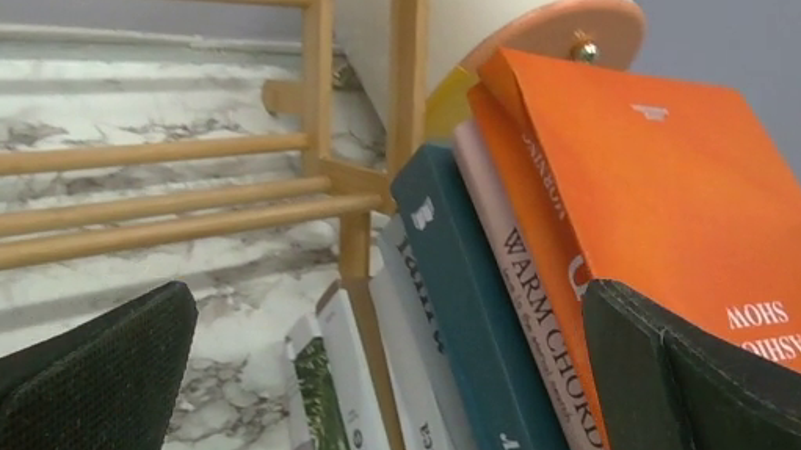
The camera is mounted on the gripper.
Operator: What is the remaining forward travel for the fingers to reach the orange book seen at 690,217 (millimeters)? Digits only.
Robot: 110
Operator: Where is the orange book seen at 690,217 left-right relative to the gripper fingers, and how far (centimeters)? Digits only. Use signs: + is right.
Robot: +13.0
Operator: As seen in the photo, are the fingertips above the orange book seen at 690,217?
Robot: no
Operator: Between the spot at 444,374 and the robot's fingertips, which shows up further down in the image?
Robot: the spot at 444,374
